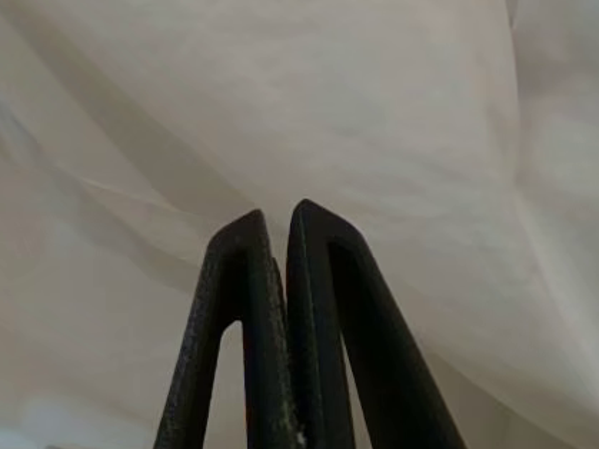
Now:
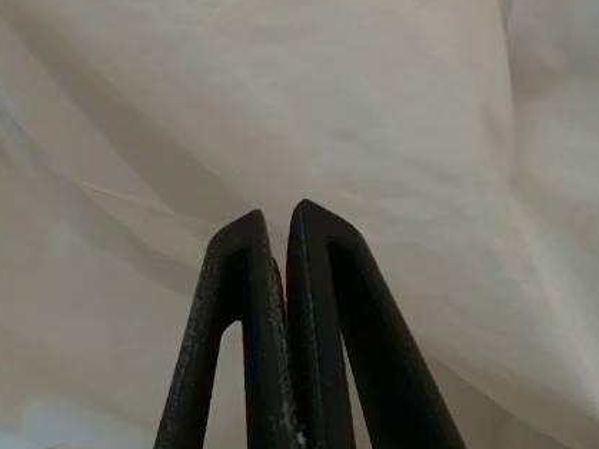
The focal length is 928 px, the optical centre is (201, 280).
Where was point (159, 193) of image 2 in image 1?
[160, 190]
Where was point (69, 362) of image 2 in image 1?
[69, 359]
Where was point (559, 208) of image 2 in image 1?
[565, 205]
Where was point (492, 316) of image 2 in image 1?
[497, 316]
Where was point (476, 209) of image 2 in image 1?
[481, 207]
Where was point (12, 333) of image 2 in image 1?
[12, 330]
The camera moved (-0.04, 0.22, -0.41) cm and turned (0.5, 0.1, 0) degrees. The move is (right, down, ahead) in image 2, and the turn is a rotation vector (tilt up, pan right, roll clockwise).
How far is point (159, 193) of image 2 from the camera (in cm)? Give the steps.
In image 1: (160, 190)
Lens distortion: small
Corrected for the turn = (160, 190) rotated by (-0.5, -0.1, 0) degrees = (158, 198)
Shift in y = 198 - 193 = 5 px, too small to triangulate
Depth by eye ~ 41.7 cm
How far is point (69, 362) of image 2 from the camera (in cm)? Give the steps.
In image 1: (69, 359)
Lens distortion: small
Corrected for the turn = (69, 359) rotated by (-0.5, -0.1, 0) degrees = (67, 367)
Shift in y = 367 - 362 = 5 px, too small to triangulate
Depth by eye ~ 51.8 cm
